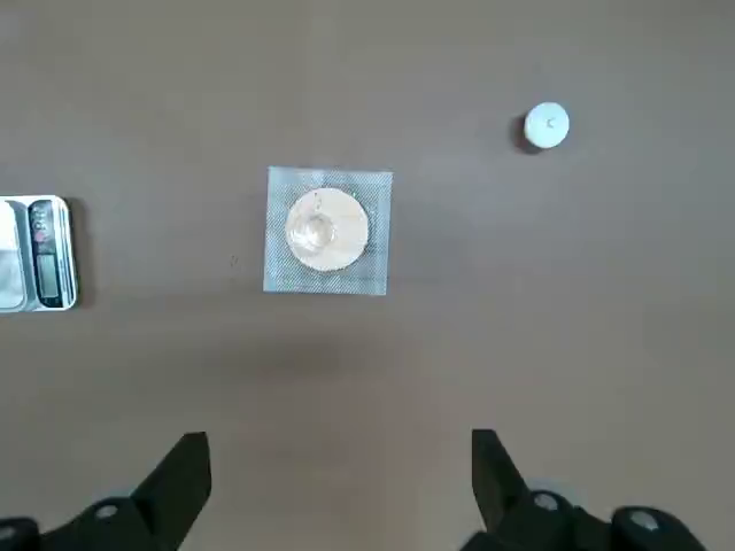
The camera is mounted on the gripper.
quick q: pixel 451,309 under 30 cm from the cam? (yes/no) No
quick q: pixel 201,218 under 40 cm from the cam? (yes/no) No
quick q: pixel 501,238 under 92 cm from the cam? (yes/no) Yes
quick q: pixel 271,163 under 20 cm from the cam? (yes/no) No
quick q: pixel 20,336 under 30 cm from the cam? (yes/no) No
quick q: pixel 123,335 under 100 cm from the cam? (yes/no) Yes
